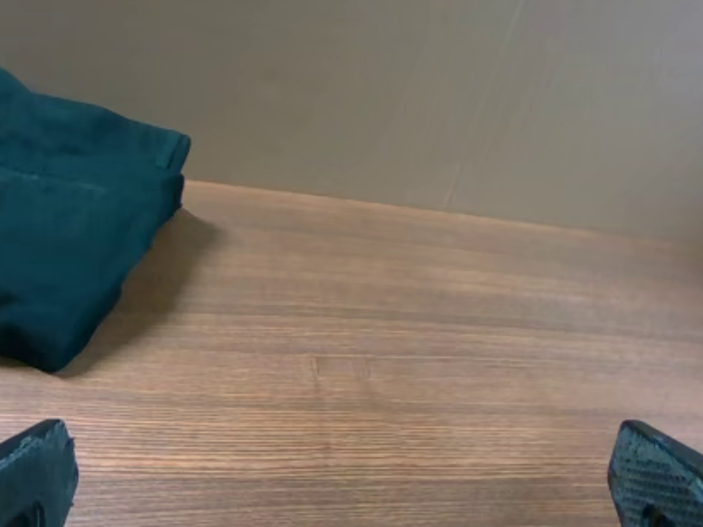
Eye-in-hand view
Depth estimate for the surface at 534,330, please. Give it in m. Roughly 0.490 meters.
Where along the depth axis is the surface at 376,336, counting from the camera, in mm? Roughly 430 millimeters.
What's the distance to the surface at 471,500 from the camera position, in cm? Roughly 31.8 centimeters.
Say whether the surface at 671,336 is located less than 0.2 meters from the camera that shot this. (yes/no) No.
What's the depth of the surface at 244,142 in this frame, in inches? Roughly 23.2 inches.
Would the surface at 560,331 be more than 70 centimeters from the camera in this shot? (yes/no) No.
